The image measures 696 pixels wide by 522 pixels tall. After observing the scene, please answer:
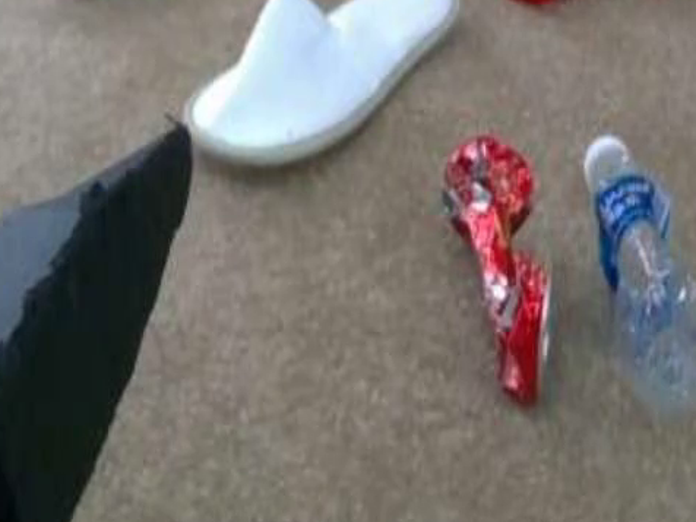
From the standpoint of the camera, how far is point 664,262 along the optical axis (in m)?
0.34

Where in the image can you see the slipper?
(329, 60)

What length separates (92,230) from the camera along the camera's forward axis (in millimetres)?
92

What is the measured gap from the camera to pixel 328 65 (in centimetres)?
52.1

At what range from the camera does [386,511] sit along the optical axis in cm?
33.4

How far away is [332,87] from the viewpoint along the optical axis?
509 millimetres

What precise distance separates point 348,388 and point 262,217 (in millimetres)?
120

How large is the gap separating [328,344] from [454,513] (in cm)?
10.0

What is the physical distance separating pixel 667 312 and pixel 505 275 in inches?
3.24

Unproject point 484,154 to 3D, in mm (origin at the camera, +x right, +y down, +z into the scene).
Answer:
(80, -47, 405)

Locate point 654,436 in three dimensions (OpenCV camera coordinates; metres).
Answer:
(0.157, 0.067, 0.353)

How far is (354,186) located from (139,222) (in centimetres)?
37.4

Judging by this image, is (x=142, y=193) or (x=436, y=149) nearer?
(x=142, y=193)

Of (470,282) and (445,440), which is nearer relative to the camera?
(445,440)

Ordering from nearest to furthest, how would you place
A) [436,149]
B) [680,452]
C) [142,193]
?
[142,193] < [680,452] < [436,149]

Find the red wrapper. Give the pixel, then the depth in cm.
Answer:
(502, 259), 37.3 cm

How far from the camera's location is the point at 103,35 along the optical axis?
1.958 ft

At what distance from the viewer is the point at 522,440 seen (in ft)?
1.16

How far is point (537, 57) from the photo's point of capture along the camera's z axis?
1.903 ft
